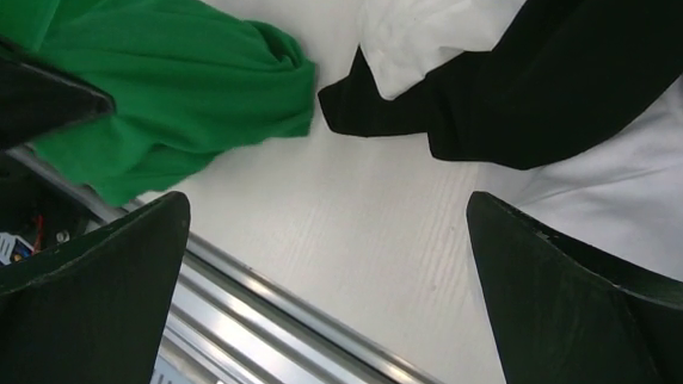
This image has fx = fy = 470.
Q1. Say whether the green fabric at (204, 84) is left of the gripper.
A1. Yes.

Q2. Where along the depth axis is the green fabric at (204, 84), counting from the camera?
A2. 318 mm.

